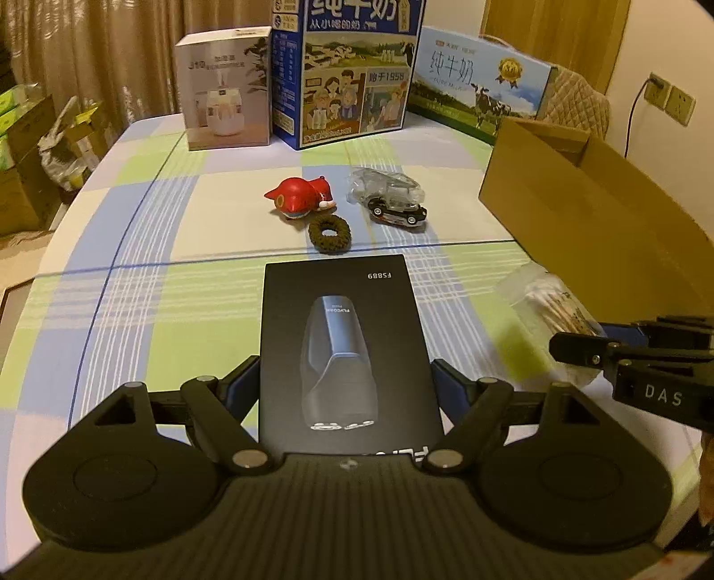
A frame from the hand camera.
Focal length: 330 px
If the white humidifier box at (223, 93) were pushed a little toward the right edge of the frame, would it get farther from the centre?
no
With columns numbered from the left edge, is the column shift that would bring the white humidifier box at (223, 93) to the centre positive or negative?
positive
